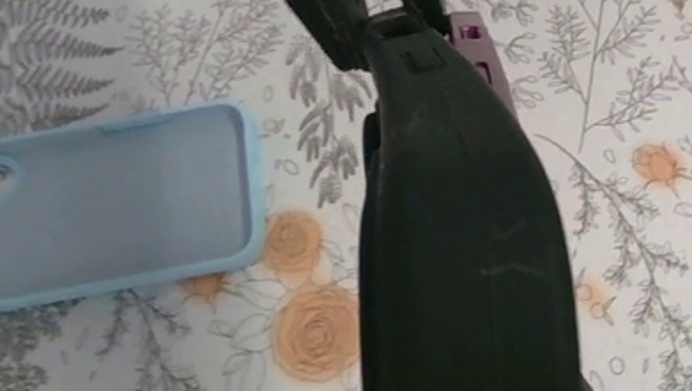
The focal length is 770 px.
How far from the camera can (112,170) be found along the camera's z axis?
36.2cm

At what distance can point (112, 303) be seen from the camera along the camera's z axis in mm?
345

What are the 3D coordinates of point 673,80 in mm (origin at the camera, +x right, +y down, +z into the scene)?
(153, -53, 339)

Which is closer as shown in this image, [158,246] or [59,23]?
[158,246]

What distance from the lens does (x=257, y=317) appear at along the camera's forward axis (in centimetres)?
33.3

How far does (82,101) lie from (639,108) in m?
0.261

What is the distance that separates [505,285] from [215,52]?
33.3cm

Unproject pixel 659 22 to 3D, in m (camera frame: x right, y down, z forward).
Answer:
(0.152, -0.084, 0.349)

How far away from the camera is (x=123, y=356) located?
1.107 ft

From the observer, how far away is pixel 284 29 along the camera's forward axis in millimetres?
378

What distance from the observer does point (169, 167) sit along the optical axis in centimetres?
35.9

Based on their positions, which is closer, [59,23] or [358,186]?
[358,186]

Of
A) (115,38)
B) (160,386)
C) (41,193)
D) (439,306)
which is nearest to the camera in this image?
(439,306)

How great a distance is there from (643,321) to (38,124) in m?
0.287

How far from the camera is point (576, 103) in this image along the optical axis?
0.342 metres

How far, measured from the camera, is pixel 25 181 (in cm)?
36.5

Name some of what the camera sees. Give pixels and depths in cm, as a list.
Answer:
- empty phone case [91,234]: 35.4 cm
